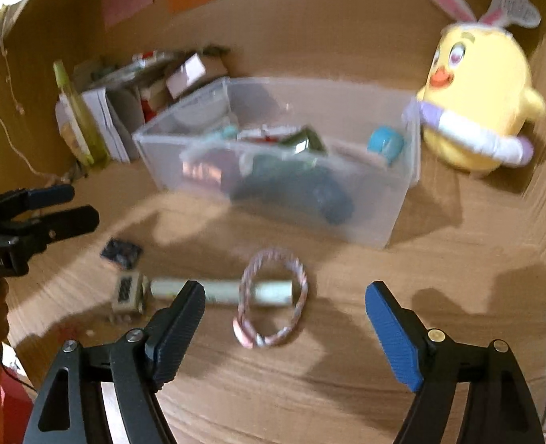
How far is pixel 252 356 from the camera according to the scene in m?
0.14

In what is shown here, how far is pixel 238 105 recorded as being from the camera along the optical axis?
32.7 cm

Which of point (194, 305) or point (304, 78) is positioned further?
point (304, 78)

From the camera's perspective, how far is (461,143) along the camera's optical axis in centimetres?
16.3

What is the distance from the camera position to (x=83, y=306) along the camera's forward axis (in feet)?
0.58

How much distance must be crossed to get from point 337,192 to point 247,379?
0.13 m

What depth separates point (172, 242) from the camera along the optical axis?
21.7 centimetres

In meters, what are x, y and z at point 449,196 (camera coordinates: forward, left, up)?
(0.204, -0.179, 0.026)

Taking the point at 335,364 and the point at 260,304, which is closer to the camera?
the point at 335,364

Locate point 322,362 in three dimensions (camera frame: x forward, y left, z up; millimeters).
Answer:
(131, -29, -86)

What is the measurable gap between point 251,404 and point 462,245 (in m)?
0.20

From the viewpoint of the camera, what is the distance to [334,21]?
251 millimetres

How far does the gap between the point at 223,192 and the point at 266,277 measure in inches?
3.58

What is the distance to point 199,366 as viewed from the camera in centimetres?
13.8

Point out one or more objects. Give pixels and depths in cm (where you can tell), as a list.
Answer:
- clear plastic bin [368,212]
- pink braided ring [271,301]
- yellow plush chick [478,100]: 14.5 cm

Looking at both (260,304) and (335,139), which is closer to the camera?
(260,304)

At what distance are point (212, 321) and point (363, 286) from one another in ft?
0.36

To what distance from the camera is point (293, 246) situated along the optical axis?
195 millimetres
